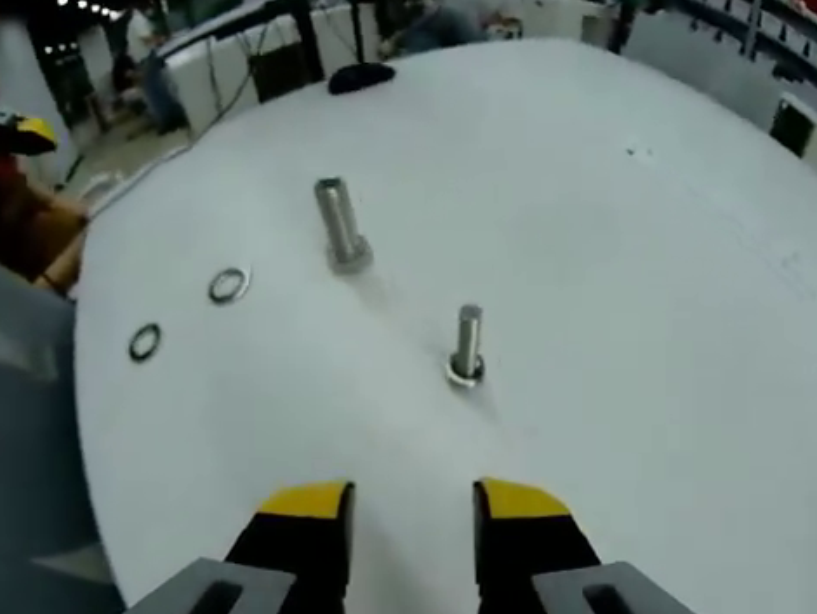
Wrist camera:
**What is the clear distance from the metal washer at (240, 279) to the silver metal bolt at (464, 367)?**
15.6 cm

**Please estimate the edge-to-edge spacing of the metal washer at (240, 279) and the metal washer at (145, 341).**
4.8 cm

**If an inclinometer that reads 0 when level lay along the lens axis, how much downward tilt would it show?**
52 deg

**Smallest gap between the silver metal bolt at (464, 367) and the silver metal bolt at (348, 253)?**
9.5 cm

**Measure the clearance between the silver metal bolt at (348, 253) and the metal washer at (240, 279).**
6.0 cm

